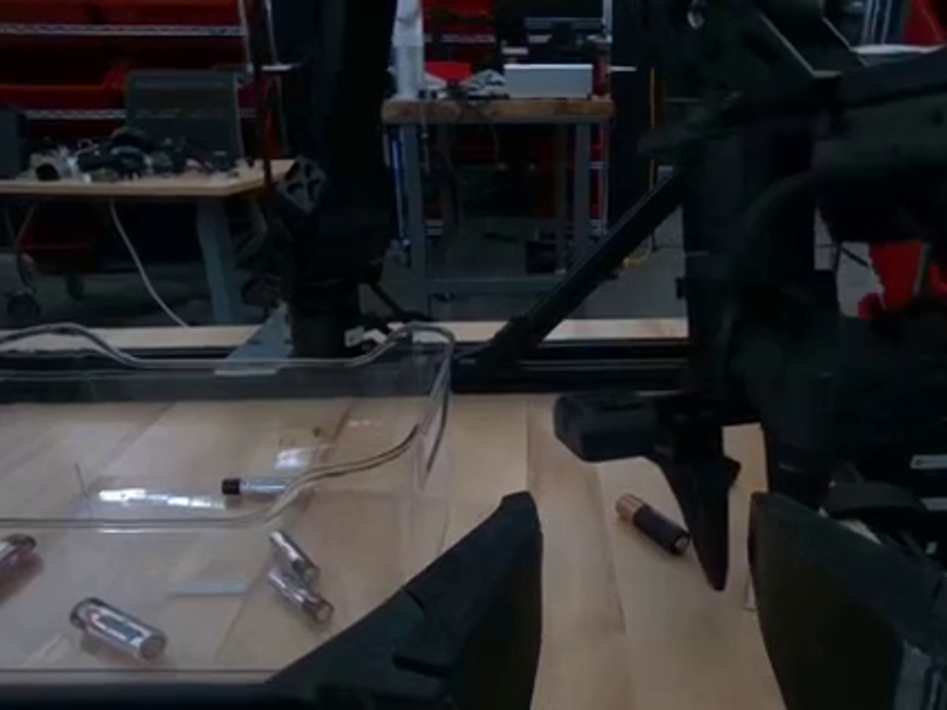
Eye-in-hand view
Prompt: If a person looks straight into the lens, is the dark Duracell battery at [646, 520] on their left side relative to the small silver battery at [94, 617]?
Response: yes

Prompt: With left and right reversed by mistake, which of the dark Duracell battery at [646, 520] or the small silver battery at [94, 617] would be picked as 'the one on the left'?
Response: the dark Duracell battery

